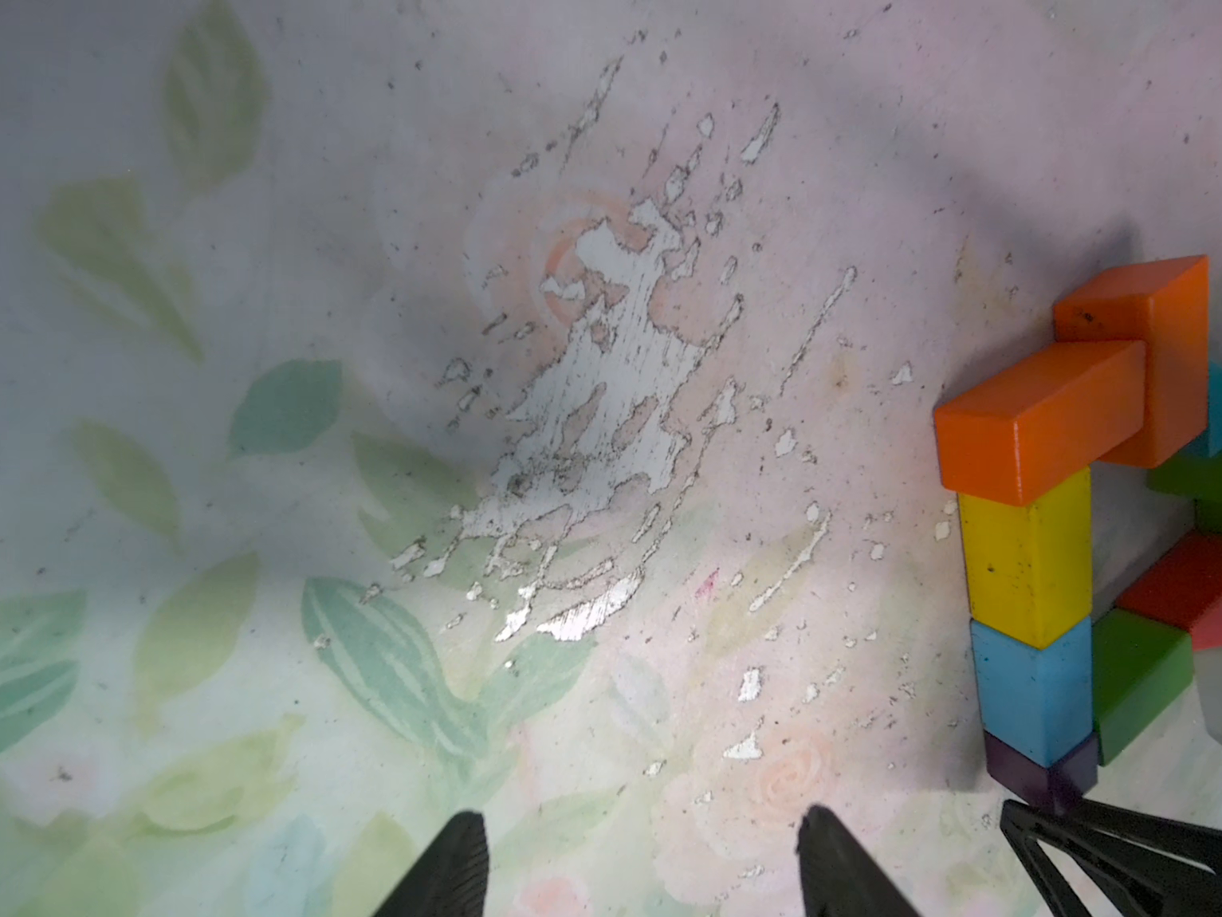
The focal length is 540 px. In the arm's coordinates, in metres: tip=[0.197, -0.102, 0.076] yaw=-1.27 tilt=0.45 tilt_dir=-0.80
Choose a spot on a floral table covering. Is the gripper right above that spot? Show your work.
Floral table covering: pixel (140, 579)
Spot straight below the gripper: (560, 633)
Error right in the image: about -0.087 m
Error up in the image: about 0.029 m
Image right, in the arm's axes = (cos(yaw), sin(yaw)) = (cos(-1.27), sin(-1.27)) = (0.296, -0.955)
Image up, in the arm's axes = (-sin(yaw), cos(yaw)) = (0.955, 0.296)
Move = error right * image right + error up * image up = -0.087 * (0.296, -0.955) + 0.029 * (0.955, 0.296) = (0.002, 0.092) m
New position = tip + move = (0.197, -0.102) + (0.002, 0.092) = (0.199, -0.010) m
Length of the move = sqrt(0.002^2 + 0.092^2) = 0.092 m
Lined up (within 0.02 m)? 0.092 >= 0.02, so no
